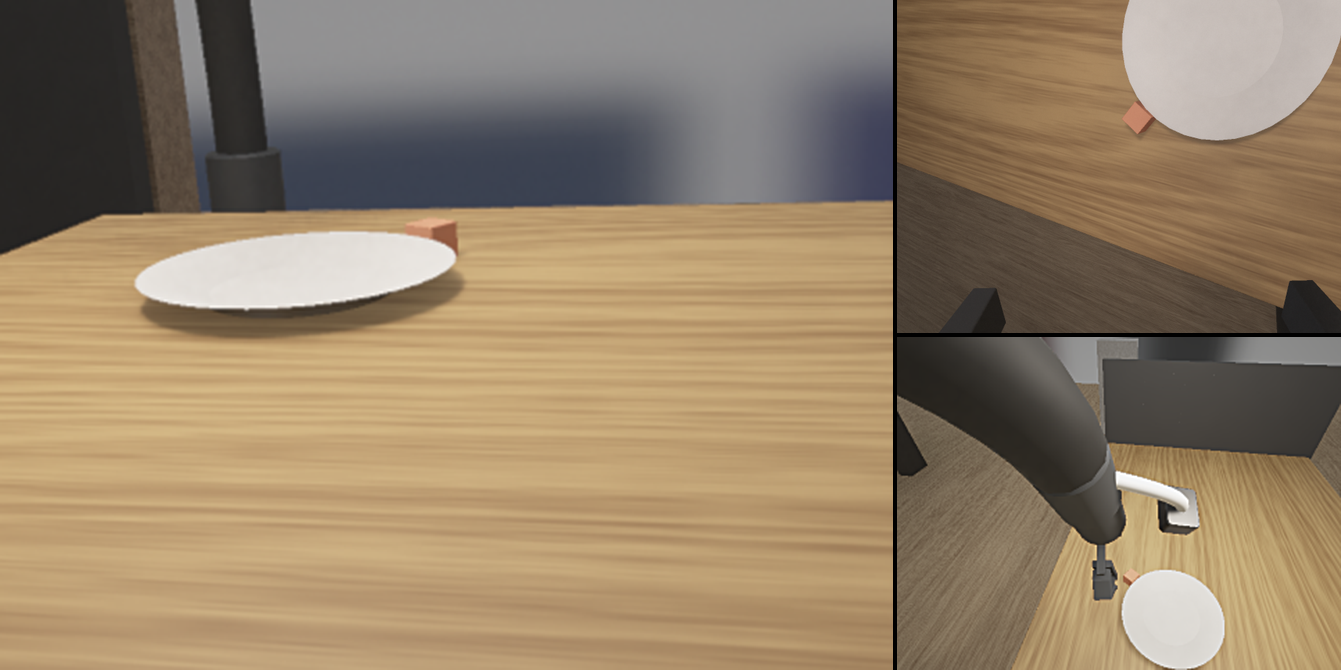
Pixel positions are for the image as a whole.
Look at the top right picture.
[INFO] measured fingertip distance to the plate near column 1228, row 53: 26.2cm.
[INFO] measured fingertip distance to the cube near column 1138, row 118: 24.3cm.
